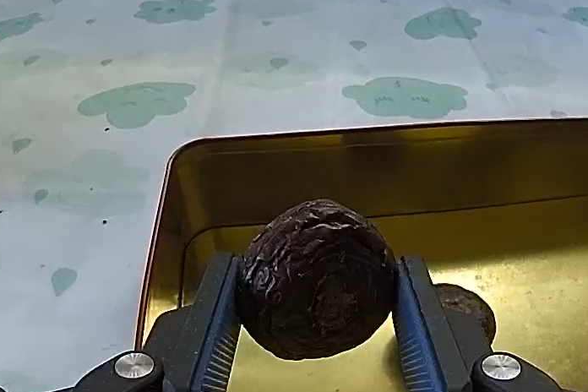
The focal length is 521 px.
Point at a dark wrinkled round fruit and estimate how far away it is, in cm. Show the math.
Pixel: (318, 279)
Endpoints: (253, 338), (378, 229)
Apparent span = √((378 − 253)² + (338 − 229)²) = 166 px
True span ≈ 3.7 cm
Depth = focal length × true span ÷ apparent span = 521 × 3.7 ÷ 166 = 11.6 cm
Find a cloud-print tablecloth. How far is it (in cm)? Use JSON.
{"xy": [280, 59], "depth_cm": 33.2}
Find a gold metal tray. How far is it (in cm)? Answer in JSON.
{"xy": [567, 152], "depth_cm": 21.2}
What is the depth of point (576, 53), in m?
0.354
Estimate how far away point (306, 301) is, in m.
0.106
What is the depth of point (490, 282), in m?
0.195
